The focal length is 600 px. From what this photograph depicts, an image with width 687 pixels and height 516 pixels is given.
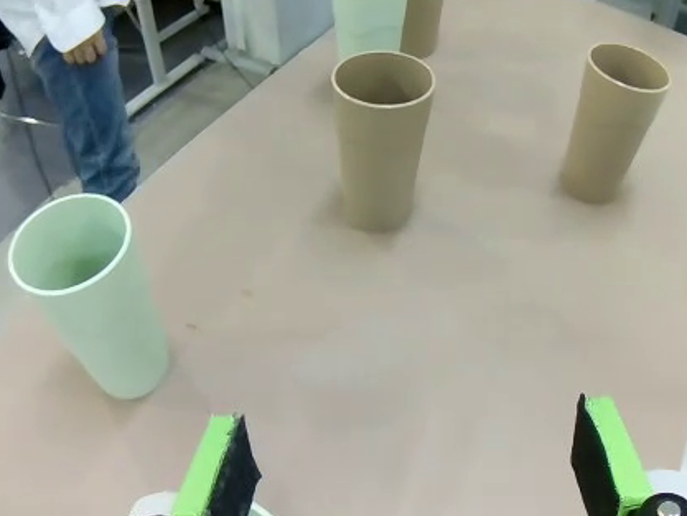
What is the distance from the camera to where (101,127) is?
1.279 m

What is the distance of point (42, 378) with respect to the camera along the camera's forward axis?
47.2 centimetres

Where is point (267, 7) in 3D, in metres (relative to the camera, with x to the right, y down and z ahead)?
(-0.293, -0.958, 2.147)

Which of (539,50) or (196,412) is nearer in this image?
(196,412)

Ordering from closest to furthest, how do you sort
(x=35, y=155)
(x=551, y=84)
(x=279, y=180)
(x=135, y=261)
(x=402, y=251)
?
1. (x=135, y=261)
2. (x=402, y=251)
3. (x=279, y=180)
4. (x=551, y=84)
5. (x=35, y=155)

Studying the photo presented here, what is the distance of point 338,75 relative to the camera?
496 millimetres

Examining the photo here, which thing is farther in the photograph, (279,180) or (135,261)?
(279,180)

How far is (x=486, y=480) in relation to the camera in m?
0.422

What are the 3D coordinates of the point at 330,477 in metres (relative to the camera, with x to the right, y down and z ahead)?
(-0.010, 0.163, 0.425)

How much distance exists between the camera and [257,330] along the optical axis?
51.0 centimetres

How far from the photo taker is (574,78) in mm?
772

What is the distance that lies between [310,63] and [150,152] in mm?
1396

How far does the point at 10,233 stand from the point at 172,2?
5.052 ft

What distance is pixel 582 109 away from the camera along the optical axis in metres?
0.546

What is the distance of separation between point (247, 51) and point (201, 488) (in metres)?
2.444

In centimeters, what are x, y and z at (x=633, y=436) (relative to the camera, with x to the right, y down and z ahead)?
(23.8, 14.8, 43.9)

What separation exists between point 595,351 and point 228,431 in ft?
1.461

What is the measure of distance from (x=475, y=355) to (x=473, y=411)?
5.3 centimetres

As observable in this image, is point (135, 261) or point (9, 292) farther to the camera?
point (9, 292)

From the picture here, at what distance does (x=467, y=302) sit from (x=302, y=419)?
0.182 metres

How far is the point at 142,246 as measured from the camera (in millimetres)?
571

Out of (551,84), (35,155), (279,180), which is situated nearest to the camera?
(279,180)

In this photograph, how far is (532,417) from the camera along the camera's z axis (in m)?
0.454
